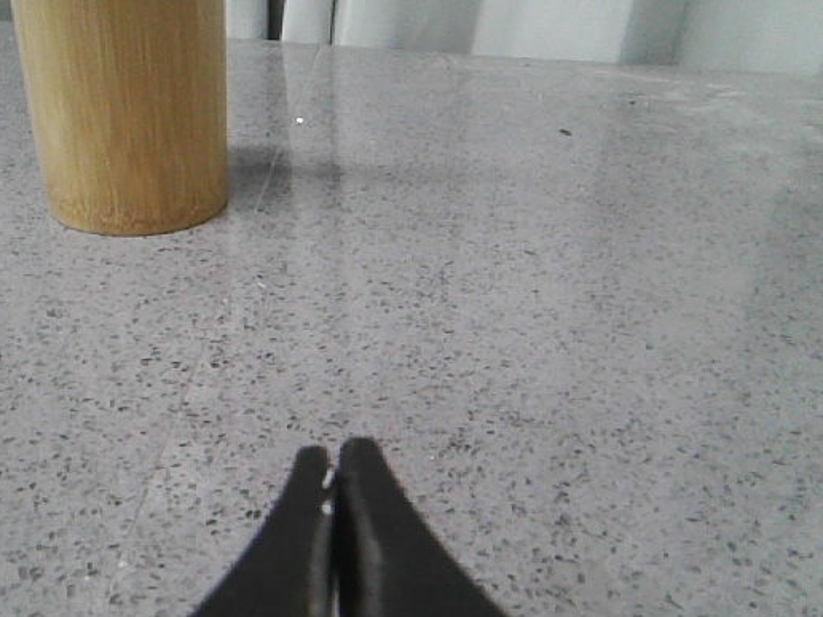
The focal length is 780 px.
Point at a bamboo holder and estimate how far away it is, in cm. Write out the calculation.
Position in the image: (120, 75)
Edge pixels: (23, 79), (225, 79)
Size in pixels = 225 - 23 = 202 px
True size ≈ 7.8 cm
Depth = focal length × true size / size in pixels = 780 × 7.8 / 202 = 30.1 cm
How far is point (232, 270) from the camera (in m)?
0.307
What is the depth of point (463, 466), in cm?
21.7
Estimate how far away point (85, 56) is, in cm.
28.8
